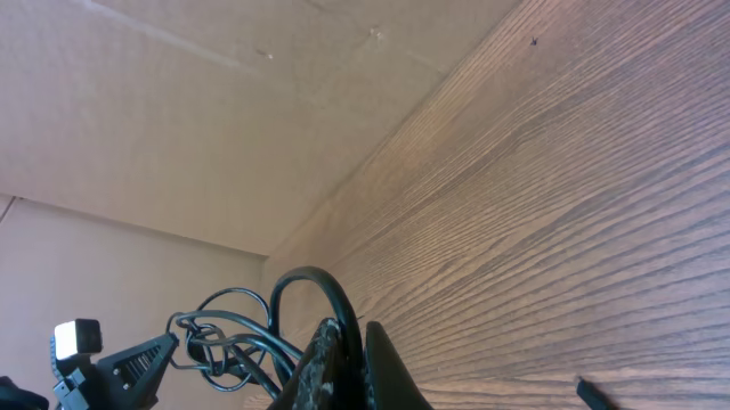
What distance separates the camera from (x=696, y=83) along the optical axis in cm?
24.0

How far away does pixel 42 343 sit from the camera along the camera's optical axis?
84.9cm

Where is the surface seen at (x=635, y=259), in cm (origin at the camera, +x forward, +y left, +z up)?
(24.5, -18.3, -3.7)

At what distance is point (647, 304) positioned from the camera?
0.233m

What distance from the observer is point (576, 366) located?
261mm

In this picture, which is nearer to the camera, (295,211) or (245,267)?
(295,211)

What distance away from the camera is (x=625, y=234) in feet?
0.834

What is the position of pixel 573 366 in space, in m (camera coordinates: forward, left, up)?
(0.263, -0.151, -0.117)

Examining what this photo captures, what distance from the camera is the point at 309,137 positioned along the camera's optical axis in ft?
2.074

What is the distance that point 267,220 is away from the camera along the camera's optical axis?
0.910m

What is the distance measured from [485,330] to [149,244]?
993 millimetres

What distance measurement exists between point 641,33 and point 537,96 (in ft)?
0.298

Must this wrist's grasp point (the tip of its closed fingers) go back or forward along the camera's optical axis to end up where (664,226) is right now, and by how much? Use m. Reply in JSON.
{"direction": "forward", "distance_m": 0.141}

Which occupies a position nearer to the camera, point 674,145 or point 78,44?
point 674,145

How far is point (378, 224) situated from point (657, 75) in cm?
38.0

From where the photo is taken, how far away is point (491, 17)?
1.410 feet

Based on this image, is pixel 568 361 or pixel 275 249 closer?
pixel 568 361

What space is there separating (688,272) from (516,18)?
0.313 m

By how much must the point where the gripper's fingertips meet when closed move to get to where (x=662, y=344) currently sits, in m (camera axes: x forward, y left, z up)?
(0.126, -0.181, -0.050)

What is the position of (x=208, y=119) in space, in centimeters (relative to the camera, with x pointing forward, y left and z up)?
(59.8, 24.9, 13.7)

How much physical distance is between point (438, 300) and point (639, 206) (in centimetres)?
21.4

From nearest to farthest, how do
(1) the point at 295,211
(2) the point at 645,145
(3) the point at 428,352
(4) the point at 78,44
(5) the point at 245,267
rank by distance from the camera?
1. (2) the point at 645,145
2. (3) the point at 428,352
3. (4) the point at 78,44
4. (1) the point at 295,211
5. (5) the point at 245,267

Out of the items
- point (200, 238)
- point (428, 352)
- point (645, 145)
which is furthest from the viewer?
point (200, 238)

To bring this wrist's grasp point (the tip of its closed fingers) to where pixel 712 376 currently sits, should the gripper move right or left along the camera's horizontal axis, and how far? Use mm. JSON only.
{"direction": "right", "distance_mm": 190}

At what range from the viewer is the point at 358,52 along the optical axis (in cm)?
48.0

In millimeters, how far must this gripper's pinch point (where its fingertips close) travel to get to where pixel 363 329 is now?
458

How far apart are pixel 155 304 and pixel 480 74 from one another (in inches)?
38.56
